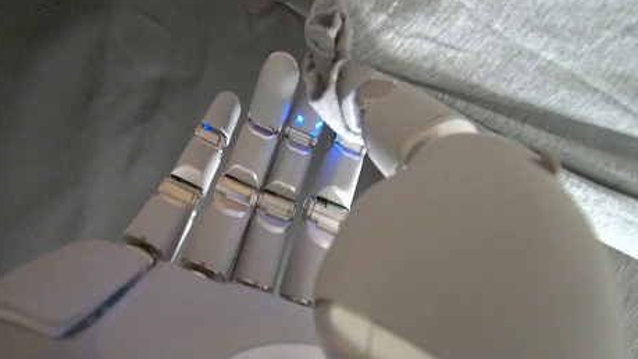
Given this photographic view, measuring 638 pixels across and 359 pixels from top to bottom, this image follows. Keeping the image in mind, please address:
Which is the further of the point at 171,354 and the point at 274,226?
the point at 274,226

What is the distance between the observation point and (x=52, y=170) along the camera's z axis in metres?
0.309

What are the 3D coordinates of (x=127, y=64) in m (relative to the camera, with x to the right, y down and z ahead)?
(-0.220, -0.121, 0.334)

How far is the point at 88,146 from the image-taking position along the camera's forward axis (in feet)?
1.067

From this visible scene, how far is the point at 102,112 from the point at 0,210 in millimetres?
146

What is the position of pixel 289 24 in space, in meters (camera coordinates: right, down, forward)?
(-0.045, -0.198, 0.445)

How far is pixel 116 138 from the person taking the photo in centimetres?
34.0

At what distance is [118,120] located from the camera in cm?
33.9

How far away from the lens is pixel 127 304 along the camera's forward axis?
0.181 ft

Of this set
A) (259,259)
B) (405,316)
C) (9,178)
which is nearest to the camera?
(405,316)

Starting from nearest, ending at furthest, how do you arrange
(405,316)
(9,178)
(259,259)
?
(405,316)
(259,259)
(9,178)

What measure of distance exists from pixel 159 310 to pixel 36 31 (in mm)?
374

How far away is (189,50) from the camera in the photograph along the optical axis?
37.2 cm

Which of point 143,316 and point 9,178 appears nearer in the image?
point 143,316

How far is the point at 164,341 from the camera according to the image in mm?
52

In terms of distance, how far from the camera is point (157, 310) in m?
0.056

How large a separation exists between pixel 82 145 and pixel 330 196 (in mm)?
341

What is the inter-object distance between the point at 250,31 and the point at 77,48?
20.3cm

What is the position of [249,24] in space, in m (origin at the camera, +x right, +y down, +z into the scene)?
(-0.094, -0.186, 0.411)

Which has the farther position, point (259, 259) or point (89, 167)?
point (89, 167)

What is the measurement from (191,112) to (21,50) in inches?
6.79

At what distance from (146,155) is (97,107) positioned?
0.070 metres

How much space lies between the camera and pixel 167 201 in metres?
0.103
